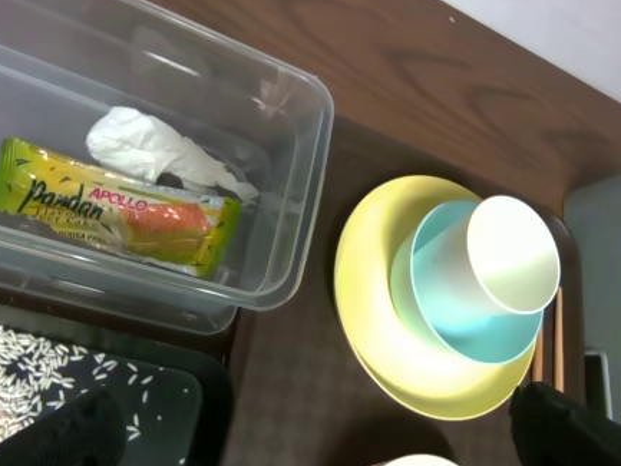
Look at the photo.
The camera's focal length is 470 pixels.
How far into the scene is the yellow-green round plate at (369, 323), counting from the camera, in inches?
Roughly 13.2 inches
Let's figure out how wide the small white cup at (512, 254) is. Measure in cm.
Roughly 6.4 centimetres
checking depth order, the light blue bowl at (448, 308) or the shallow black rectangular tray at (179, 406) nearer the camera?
The shallow black rectangular tray
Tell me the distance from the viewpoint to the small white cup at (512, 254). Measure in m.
Roughly 0.304 metres
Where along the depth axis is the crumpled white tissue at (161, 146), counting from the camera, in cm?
Roughly 28.2 centimetres
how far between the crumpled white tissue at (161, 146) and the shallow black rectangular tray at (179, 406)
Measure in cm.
Roughly 15.6 centimetres
